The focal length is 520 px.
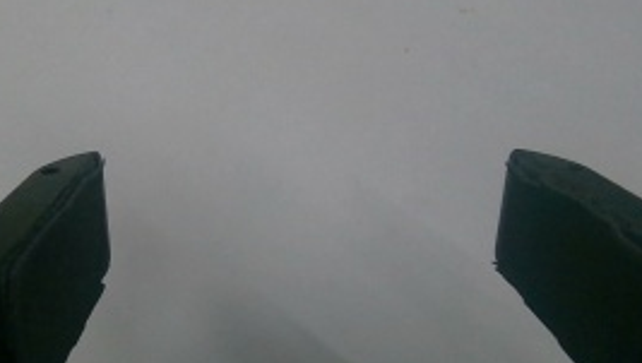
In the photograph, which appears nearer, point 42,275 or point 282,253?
point 42,275

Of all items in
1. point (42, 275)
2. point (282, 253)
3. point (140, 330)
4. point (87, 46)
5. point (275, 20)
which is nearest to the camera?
point (42, 275)

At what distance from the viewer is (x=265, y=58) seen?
183 mm

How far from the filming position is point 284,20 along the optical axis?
19.8cm

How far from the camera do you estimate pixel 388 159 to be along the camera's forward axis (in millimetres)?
171

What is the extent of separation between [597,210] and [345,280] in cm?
7.5

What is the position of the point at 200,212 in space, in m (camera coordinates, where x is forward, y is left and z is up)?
(0.143, 0.034, -0.009)

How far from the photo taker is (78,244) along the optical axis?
3.10 inches

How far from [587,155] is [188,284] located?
14.5 centimetres

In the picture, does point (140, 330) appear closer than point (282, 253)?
Yes

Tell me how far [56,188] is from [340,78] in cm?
12.5

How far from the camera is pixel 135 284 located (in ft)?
0.42

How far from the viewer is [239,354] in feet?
0.41

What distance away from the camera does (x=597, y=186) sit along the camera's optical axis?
8.6 centimetres

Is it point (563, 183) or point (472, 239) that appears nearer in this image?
point (563, 183)

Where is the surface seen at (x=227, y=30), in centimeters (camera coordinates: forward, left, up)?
(18.7, 3.5, 5.6)

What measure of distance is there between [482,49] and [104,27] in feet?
0.48

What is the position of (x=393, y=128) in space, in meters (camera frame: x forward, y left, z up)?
(0.179, -0.024, 0.018)

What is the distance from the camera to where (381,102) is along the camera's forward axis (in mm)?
185

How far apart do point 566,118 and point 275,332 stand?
0.14 m

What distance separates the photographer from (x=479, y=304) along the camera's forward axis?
0.492 feet

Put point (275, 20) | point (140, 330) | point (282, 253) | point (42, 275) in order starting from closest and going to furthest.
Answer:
1. point (42, 275)
2. point (140, 330)
3. point (282, 253)
4. point (275, 20)

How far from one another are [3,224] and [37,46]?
0.388 ft
